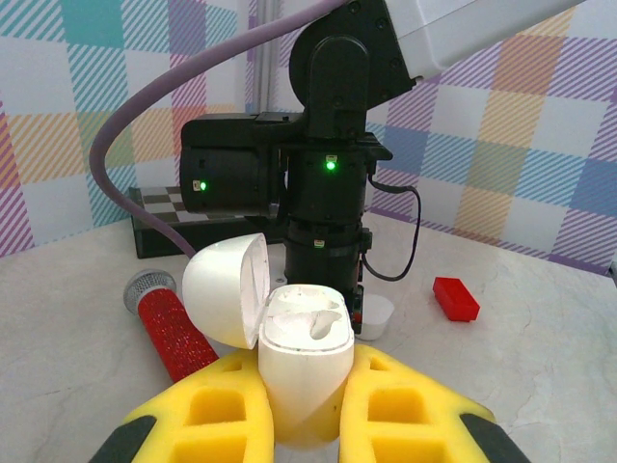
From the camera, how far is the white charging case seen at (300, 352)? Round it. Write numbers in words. Three inches
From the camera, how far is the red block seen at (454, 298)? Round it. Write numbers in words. Eighteen inches
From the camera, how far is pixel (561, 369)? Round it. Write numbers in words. Fifteen inches
